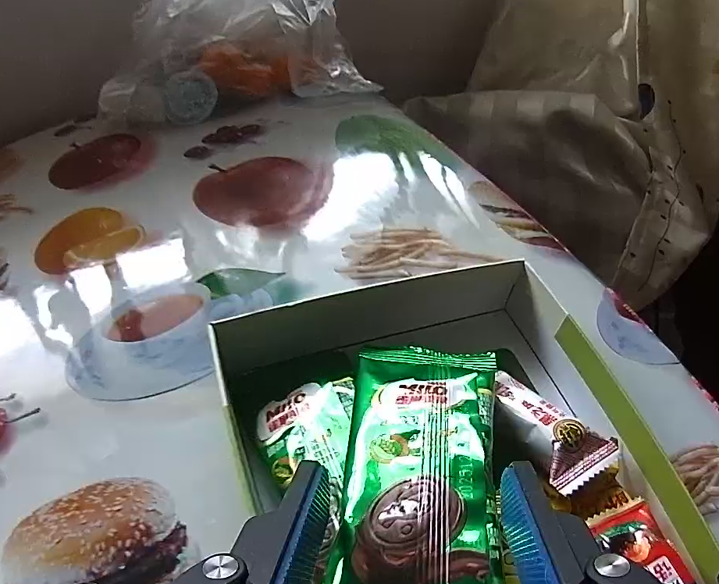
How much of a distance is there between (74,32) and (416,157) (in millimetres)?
370

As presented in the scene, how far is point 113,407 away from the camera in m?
0.19

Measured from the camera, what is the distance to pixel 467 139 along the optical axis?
0.56m

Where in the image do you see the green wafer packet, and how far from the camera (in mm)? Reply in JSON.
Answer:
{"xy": [422, 517], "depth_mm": 122}

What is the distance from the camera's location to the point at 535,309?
0.22 m

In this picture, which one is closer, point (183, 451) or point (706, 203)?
point (183, 451)

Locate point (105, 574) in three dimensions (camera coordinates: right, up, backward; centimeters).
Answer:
(-10.2, -10.3, -14.2)

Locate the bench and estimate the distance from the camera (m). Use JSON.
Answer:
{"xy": [24, 314], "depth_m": 0.227}

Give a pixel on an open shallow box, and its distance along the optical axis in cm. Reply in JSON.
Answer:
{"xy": [371, 318], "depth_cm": 21.1}

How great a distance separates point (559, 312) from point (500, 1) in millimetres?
556

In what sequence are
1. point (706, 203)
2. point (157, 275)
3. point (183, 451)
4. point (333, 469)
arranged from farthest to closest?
point (706, 203)
point (157, 275)
point (183, 451)
point (333, 469)

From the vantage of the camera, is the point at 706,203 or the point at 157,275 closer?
the point at 157,275

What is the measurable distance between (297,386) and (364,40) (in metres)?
0.49

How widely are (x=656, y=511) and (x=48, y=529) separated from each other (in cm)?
25.2

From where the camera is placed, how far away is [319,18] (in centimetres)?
32.8

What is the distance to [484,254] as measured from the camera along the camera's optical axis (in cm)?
27.7

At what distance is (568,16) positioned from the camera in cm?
52.8

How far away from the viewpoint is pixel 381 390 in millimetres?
159

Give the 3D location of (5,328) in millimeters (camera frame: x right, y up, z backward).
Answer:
(-203, -13, -220)

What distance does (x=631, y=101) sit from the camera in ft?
1.61
